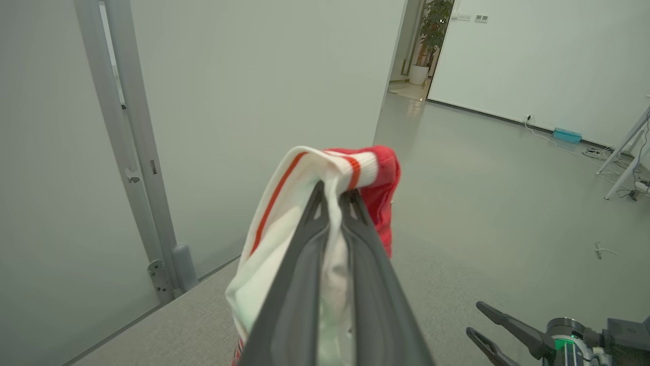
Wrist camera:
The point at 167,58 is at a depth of 19 inches.
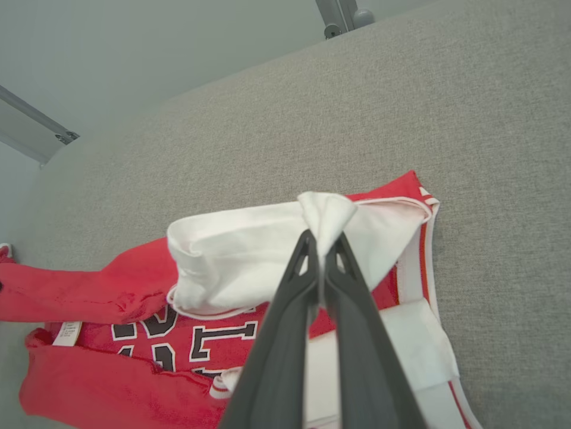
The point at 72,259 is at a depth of 15 inches.
